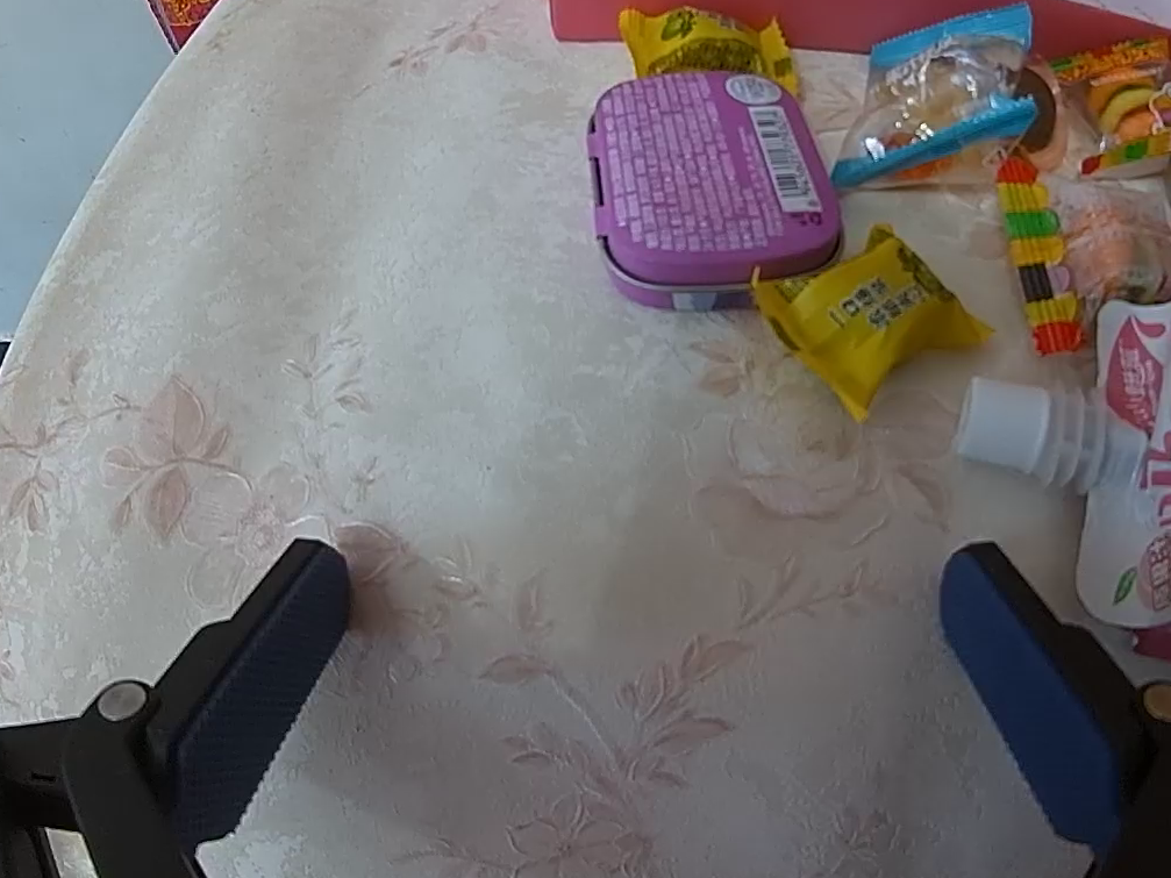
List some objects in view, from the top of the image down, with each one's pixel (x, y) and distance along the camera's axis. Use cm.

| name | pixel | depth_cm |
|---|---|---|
| yellow wrapped candy | [685, 38] | 16.3 |
| clear blue snack packet | [941, 105] | 14.4 |
| purple tin box | [704, 181] | 13.8 |
| yellow wrapped candy | [852, 321] | 12.1 |

